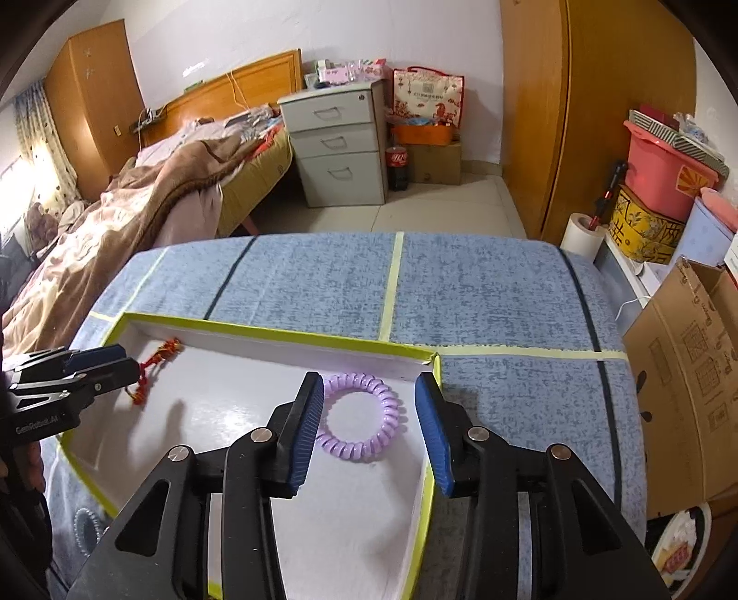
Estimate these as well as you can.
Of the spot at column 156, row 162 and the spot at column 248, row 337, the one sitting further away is the spot at column 156, row 162.
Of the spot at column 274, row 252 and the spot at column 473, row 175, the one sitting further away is the spot at column 473, row 175.
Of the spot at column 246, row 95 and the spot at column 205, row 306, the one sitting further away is the spot at column 246, row 95.
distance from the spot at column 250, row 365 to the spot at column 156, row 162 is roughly 70.6 inches
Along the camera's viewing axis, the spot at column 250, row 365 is 7.1 inches out.
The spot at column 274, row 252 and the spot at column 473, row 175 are 60.0 inches apart.
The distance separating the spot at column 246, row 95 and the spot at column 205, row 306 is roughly 65.1 inches.
